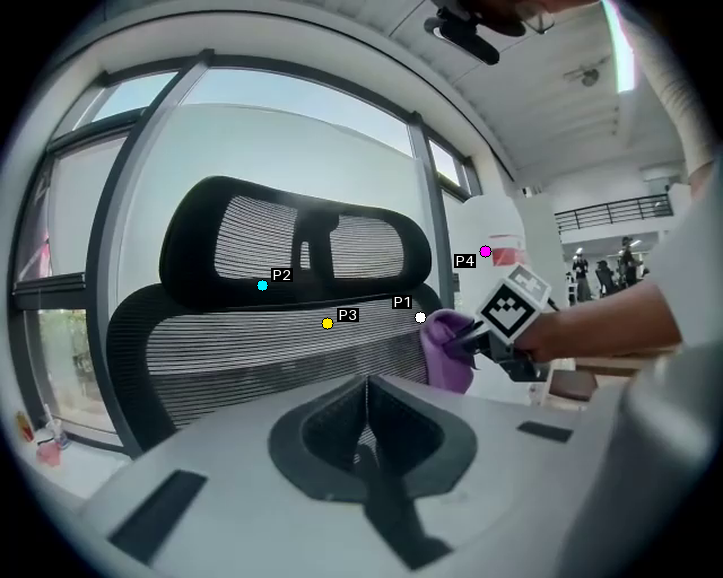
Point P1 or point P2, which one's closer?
Point P2.

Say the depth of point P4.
48 cm.

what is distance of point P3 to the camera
24 cm.

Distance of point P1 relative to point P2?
29 cm.

